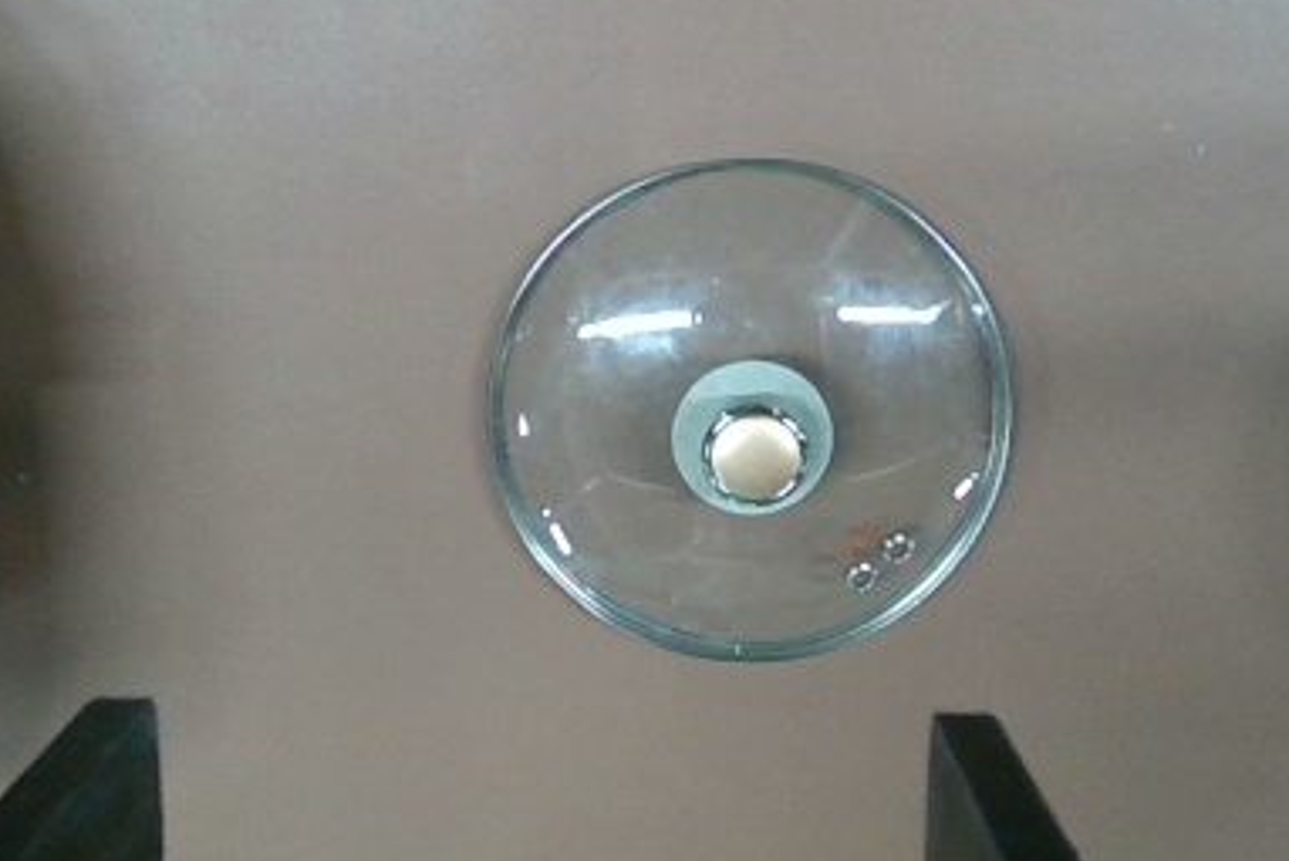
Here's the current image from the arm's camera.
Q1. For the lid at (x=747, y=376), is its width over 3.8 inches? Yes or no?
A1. Yes

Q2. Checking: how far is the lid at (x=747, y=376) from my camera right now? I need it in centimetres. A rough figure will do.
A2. I'd say 57 centimetres.

